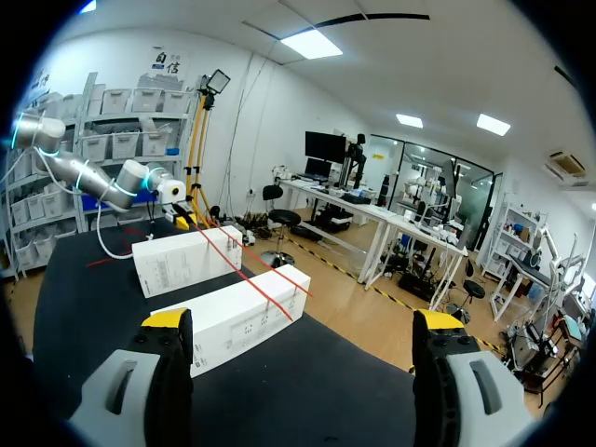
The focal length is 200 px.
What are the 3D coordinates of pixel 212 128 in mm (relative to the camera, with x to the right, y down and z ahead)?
(-1176, -1289, 2135)

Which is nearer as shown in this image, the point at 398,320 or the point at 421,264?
the point at 398,320

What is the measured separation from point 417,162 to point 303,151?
3.520 metres

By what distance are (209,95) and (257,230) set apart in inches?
71.20

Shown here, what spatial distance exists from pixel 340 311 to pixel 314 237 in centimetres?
143.3

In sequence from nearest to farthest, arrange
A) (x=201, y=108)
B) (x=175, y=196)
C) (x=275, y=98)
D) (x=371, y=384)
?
(x=371, y=384) < (x=175, y=196) < (x=201, y=108) < (x=275, y=98)

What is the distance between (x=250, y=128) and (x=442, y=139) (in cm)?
468.3

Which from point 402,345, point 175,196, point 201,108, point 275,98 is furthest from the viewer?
point 275,98

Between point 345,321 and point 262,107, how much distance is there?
2.970 m

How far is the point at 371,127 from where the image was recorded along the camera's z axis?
17.072ft

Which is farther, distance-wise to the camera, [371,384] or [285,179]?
[285,179]

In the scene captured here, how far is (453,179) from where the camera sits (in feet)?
4.363

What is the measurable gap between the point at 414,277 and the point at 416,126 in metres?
3.838

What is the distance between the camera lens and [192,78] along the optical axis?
157.3 cm

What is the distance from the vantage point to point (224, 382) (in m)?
0.217

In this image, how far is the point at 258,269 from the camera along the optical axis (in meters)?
1.869

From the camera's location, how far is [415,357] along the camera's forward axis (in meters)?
0.067

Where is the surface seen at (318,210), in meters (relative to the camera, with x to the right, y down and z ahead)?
(0.256, -0.290, 3.355)

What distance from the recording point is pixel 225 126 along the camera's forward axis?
225.8 centimetres

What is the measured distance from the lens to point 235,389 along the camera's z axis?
0.210 meters

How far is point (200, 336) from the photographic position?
0.198 m

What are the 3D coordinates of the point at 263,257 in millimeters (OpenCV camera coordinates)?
(-431, 319, 2074)

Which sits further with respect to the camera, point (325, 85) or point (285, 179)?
point (325, 85)
